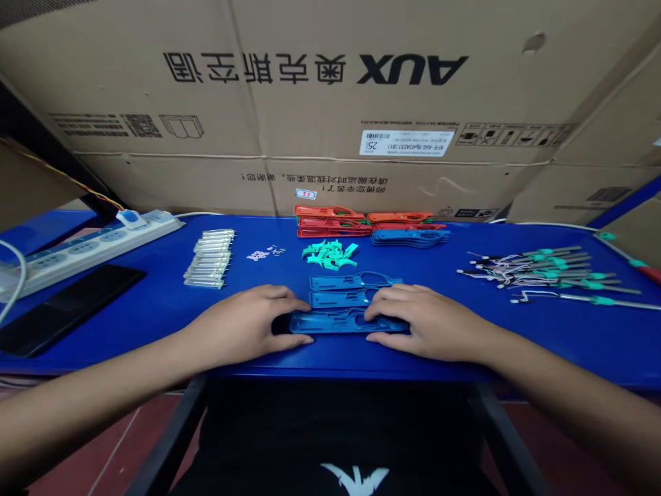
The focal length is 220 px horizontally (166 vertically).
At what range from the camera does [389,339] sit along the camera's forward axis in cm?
26.0

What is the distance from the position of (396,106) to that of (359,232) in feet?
0.88

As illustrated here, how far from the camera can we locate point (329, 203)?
479 millimetres

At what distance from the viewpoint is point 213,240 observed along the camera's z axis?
0.42 m

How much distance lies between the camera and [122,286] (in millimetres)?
334

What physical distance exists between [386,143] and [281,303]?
36.4 centimetres

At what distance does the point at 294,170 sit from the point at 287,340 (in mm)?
373

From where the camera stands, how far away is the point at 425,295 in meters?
0.26

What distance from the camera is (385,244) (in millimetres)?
432

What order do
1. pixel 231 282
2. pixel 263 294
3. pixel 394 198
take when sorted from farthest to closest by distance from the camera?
pixel 394 198 → pixel 231 282 → pixel 263 294

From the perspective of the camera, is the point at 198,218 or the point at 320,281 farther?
the point at 198,218

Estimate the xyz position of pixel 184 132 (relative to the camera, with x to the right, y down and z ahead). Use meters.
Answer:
(-0.237, -0.249, 0.355)

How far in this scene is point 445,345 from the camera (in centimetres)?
21.8

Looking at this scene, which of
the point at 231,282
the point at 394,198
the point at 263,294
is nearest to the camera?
the point at 263,294

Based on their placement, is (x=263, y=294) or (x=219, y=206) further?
(x=219, y=206)

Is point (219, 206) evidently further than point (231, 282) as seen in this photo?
Yes

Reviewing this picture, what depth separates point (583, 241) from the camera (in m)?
0.49

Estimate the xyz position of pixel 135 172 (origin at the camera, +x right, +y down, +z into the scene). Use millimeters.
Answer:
(-388, -199, 433)

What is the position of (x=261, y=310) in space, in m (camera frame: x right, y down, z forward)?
(-0.071, 0.084, 0.224)

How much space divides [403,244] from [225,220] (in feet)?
1.28

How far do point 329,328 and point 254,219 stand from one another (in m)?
0.36

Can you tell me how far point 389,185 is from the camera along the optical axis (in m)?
0.44

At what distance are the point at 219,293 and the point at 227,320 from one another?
0.14 meters
